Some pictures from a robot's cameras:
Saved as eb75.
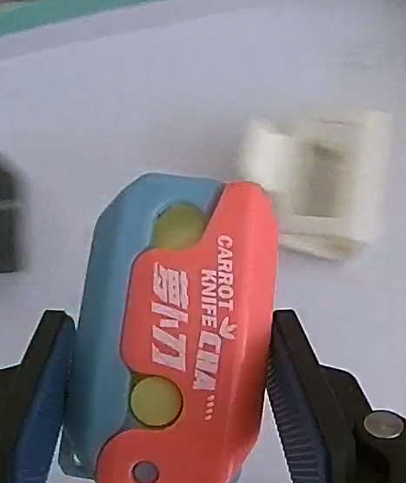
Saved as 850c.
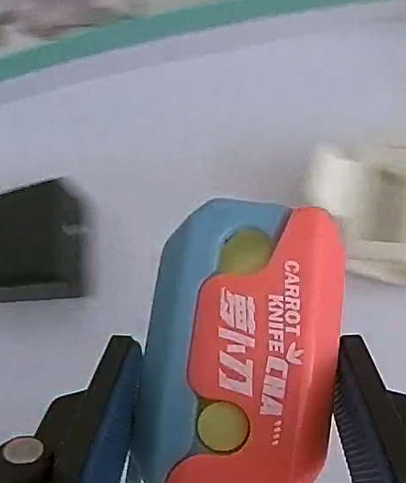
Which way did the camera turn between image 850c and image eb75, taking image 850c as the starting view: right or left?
right

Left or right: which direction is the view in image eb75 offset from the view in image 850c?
right

